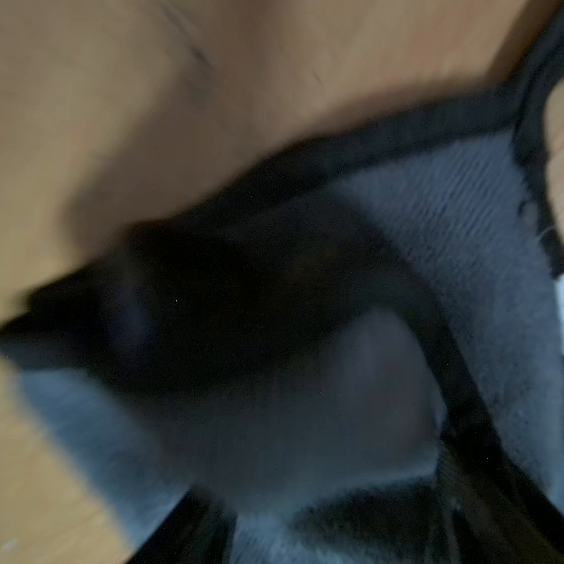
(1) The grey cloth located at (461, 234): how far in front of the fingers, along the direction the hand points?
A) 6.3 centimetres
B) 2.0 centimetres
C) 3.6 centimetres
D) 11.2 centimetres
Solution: B
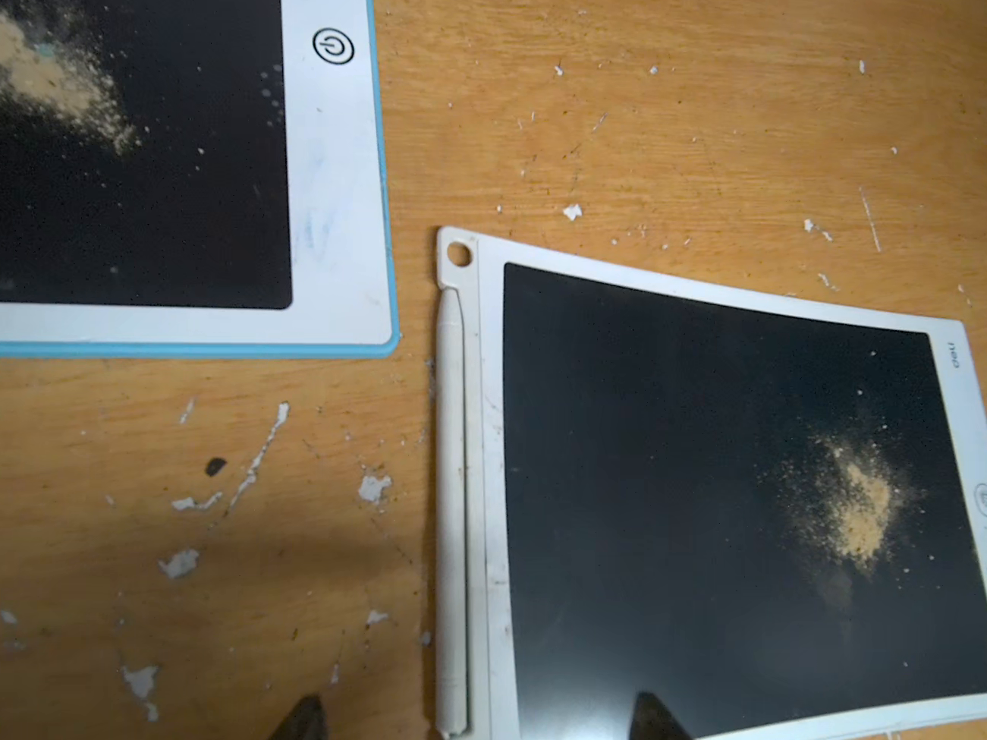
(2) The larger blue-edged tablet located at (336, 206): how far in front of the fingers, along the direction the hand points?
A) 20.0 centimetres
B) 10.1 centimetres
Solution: B
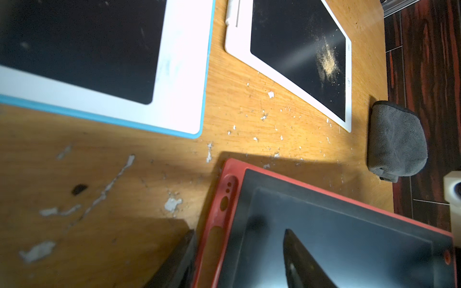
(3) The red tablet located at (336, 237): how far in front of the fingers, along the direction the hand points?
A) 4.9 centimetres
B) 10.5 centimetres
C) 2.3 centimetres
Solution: C
